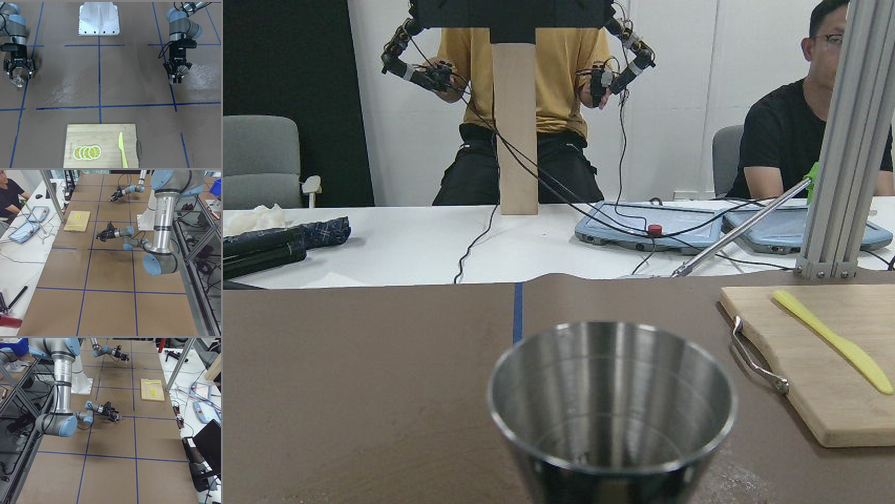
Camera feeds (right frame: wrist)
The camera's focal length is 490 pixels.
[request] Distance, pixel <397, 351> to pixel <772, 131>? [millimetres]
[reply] About 1332 mm
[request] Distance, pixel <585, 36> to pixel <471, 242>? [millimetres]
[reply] About 911 mm
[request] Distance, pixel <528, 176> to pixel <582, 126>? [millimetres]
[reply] About 555 mm
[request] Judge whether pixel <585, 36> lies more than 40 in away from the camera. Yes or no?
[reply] Yes
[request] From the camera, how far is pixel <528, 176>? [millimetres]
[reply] About 1181 mm
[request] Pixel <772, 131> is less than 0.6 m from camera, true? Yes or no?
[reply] No
